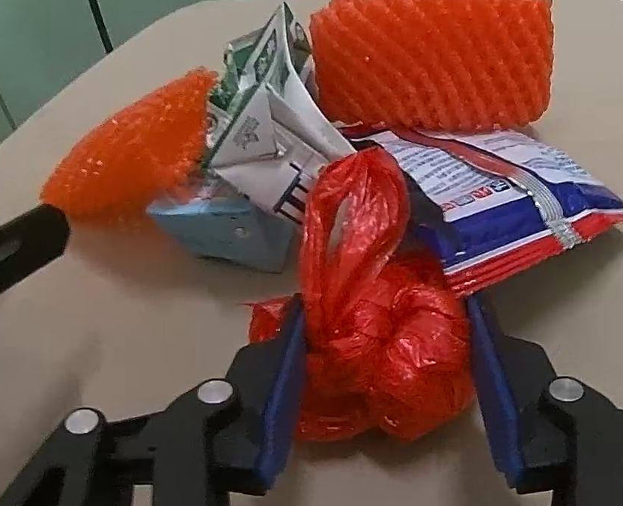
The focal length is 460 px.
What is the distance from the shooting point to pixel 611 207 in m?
0.132

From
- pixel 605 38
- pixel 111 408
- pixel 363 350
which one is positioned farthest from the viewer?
pixel 605 38

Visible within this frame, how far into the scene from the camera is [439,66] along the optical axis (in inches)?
6.96

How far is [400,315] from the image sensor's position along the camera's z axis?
0.111 metres

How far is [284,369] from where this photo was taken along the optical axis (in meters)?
0.092

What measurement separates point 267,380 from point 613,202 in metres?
0.129

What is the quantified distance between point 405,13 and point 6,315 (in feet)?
0.816

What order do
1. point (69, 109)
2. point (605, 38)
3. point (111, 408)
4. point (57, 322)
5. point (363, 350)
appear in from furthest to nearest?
point (69, 109) → point (605, 38) → point (57, 322) → point (111, 408) → point (363, 350)

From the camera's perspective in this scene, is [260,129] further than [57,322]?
No

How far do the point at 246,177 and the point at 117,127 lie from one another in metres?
0.069

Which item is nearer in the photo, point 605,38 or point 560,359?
point 560,359

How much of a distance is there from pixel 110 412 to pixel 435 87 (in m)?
0.186

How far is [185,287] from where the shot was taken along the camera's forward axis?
19.0 cm

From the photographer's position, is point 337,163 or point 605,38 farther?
point 605,38

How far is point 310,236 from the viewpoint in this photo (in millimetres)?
115

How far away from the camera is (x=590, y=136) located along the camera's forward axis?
7.60 inches

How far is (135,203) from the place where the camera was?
0.177m

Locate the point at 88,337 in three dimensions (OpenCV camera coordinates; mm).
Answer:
(-98, 39, 183)

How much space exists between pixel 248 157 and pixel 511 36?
0.123m

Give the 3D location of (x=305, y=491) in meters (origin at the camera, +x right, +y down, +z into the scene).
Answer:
(-0.004, 0.072, 0.125)

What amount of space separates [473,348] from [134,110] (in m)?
0.152

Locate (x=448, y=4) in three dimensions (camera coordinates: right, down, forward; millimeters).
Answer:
(57, -106, 171)

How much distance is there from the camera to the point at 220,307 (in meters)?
0.179
